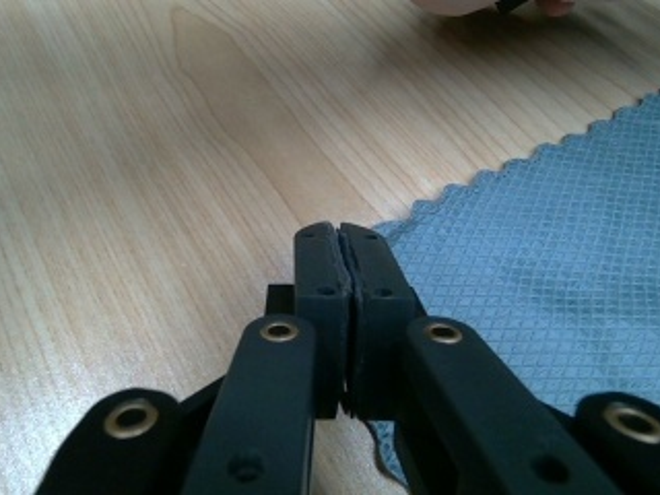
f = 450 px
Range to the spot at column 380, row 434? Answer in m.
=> I'd say 0.092 meters.
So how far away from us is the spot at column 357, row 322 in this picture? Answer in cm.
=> The depth is 8.0 centimeters.
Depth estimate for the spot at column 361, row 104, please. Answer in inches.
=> Depth: 5.9 inches.
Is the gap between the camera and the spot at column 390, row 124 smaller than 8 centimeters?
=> No
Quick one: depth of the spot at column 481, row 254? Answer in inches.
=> About 5.0 inches.
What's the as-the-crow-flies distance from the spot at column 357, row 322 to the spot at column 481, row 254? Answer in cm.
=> I'd say 6.1 centimeters.
